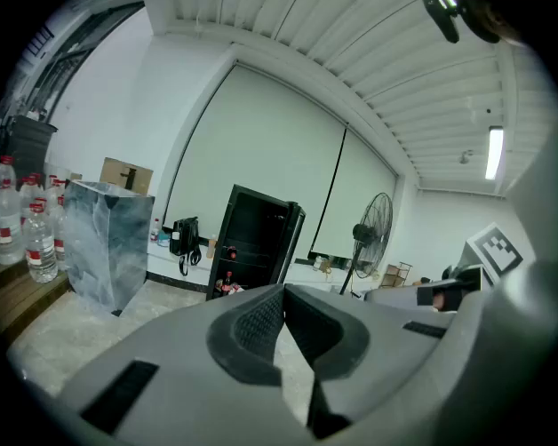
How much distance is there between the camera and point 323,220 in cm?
174.5

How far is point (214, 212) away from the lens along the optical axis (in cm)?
129.0

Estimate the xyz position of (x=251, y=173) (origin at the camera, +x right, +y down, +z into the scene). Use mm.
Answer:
(-286, -521, 1348)

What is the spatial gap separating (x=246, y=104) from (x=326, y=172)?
1.285m

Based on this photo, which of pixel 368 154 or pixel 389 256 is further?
pixel 389 256

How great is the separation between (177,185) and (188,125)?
23.53 inches

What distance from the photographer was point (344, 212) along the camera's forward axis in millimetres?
1848

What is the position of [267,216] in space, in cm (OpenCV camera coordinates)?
(-9.0, -5.4, 107.7)

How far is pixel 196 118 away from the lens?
1.035m

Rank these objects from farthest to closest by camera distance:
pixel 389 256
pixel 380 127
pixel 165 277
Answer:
pixel 389 256 > pixel 380 127 > pixel 165 277

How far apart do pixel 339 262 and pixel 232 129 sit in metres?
2.454

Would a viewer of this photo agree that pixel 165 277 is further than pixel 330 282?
No

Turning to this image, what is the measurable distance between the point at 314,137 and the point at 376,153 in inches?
54.85

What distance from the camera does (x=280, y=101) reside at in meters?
1.289

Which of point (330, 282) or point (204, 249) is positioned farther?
point (330, 282)

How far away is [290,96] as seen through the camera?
131.5cm

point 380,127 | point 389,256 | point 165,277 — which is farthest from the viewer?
point 389,256

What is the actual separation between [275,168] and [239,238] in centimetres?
86.2

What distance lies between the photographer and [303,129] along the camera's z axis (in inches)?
56.91

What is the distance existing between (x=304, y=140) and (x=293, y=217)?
3.985 ft

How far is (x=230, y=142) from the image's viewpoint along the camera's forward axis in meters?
1.217

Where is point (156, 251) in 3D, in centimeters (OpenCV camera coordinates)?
(-112.0, 27.2, 97.2)

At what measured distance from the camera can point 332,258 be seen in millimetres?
2011
